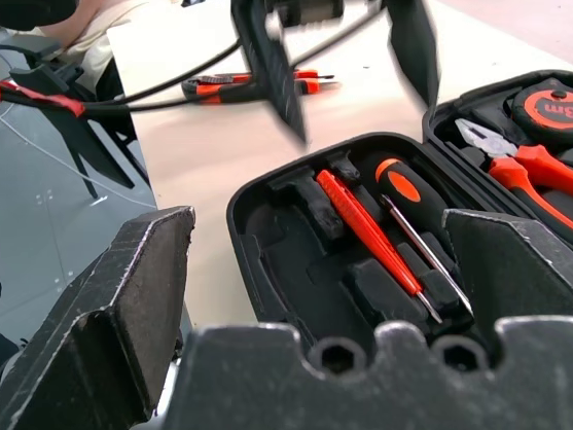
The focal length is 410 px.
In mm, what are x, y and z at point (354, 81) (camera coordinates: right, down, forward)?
(67, -130, 393)

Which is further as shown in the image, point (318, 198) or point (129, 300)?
point (318, 198)

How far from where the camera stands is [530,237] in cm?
7.0

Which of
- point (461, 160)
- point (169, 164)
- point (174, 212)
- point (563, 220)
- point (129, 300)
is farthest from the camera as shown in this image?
point (169, 164)

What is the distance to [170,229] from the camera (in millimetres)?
84

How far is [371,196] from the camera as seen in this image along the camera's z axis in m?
0.266

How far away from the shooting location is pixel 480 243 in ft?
0.274

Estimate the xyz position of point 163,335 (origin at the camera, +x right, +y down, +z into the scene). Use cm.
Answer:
(-2.3, 2.2, 7.5)

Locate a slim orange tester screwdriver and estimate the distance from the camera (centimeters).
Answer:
[364,226], 23.8 centimeters

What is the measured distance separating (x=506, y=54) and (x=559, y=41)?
0.187ft

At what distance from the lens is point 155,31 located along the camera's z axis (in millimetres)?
570

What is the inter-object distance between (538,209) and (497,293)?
17.8 cm

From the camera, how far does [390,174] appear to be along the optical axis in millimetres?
262

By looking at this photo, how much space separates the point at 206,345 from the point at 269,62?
166mm

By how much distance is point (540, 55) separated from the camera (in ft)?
1.235

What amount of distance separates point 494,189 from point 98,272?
0.231m

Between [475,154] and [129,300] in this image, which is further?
[475,154]

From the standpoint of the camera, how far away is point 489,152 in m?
0.263

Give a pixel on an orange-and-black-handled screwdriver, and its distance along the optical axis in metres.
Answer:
(412, 194), 0.248 metres
